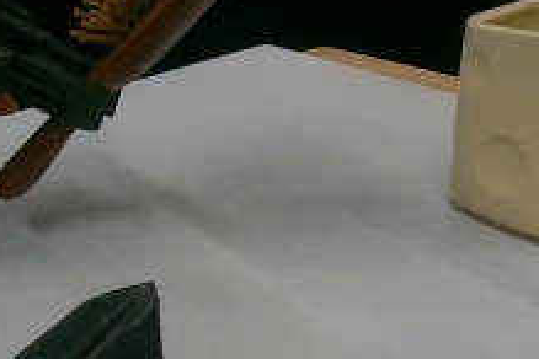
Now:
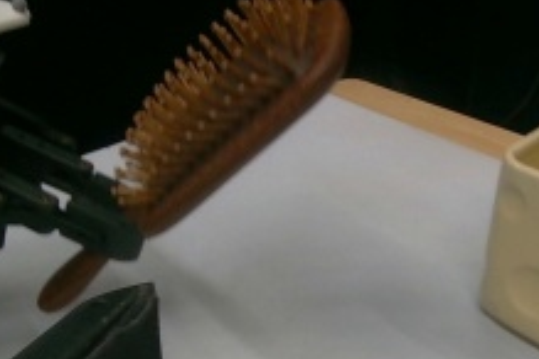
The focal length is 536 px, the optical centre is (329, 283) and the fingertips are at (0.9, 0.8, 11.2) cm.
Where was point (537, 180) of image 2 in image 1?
[499, 35]
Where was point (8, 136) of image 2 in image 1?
out of view
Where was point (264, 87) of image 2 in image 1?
out of view
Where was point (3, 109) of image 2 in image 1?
out of view
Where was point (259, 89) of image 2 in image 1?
out of view
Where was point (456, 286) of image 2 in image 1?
[428, 188]
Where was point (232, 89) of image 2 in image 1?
out of view
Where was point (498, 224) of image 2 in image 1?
[464, 101]
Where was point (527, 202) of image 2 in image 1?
[491, 62]
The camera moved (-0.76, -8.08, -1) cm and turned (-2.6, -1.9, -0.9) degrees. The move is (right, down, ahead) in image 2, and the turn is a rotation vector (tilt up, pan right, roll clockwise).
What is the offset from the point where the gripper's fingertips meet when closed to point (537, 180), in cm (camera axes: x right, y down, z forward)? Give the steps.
Match in image 1: (499, 35)
Lens distortion: small
Corrected for the turn = (499, 35) rotated by (2.6, 1.9, 0.9) degrees = (527, 5)
Shift in y = 5 - 180 = -175 px
Pixels from centre = 5 - 283 = -278 px
Depth = (focal length × move down - pixels from centre × move ahead) / shift = (536 × (-8.08) - (-278) × (-1)) / (-175) = (-4330.88 - 278) / (-175) = -4608.88 / (-175) = 26.3 cm
Right of the camera = (x - centre x) × depth / focal length = (537 - 329) × 26.3 / 536 = 10.2 cm
Down from the camera = (y - centre y) × depth / focal length = (180 - 283) × 26.3 / 536 = -5.1 cm
Offset = (right, down, depth) - fingertips = (10.2, -5.1, 26.3) - (0.9, 0.8, 11.2) = (9.3, -5.9, 15.1) cm
Between the fingers? no
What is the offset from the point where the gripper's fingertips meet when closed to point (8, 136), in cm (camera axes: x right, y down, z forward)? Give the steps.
Match in image 1: out of view, so can't triangulate
Depth ≈ 26.6 cm
Right of the camera ≈ -16.1 cm
Down from the camera ≈ -7.4 cm
Offset = (right, down, depth) - fingertips = (-16.1, -7.4, 26.6) - (0.9, 0.8, 11.2) = (-17.0, -8.2, 15.4) cm
Between the fingers? no
